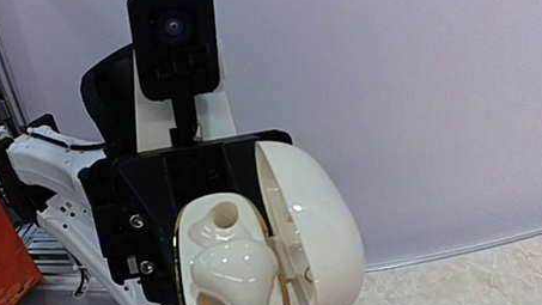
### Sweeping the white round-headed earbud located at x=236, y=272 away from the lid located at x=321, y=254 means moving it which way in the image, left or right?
Left

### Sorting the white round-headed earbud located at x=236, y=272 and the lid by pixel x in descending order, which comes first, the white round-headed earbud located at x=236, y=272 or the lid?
The lid

